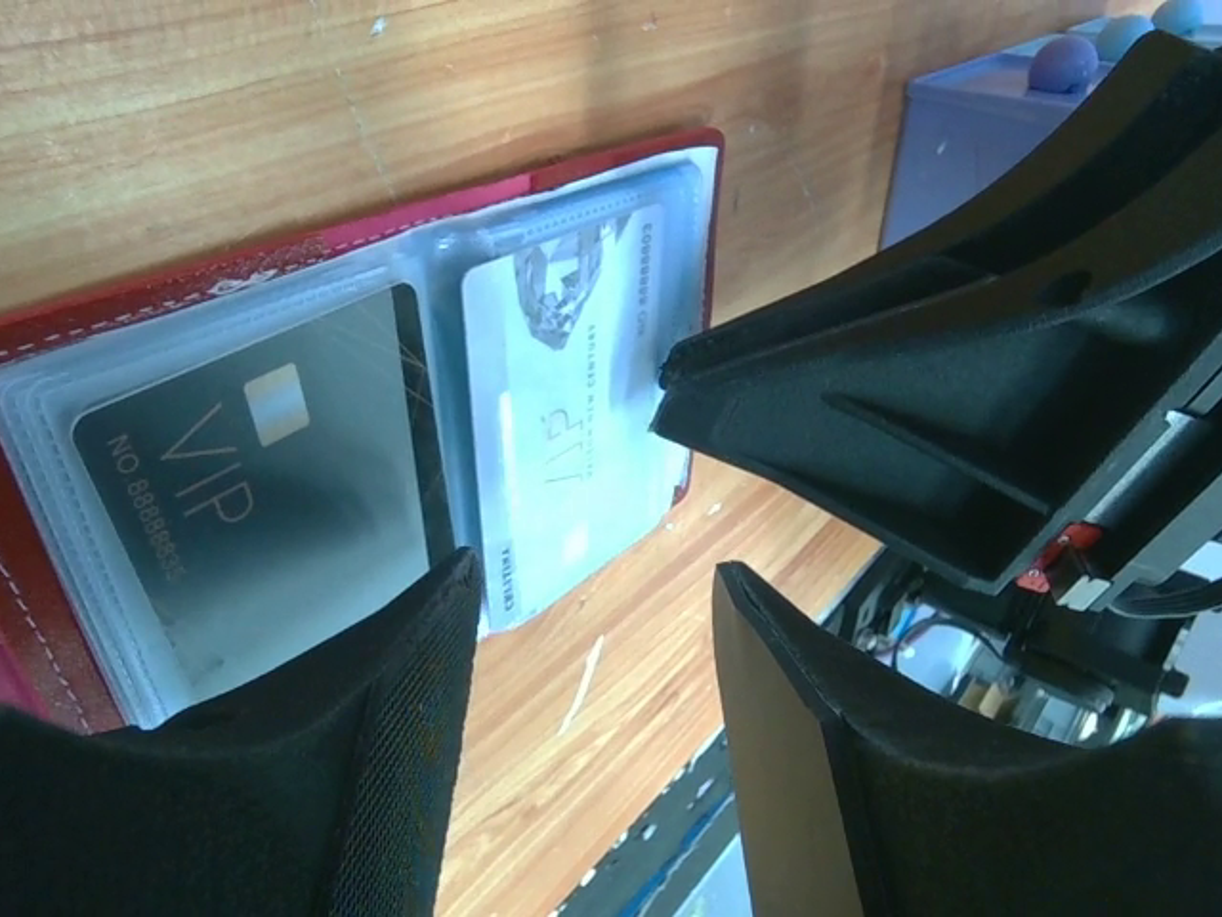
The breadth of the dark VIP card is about 5.2 centimeters.
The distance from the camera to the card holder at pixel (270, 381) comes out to 11.8 centimeters.
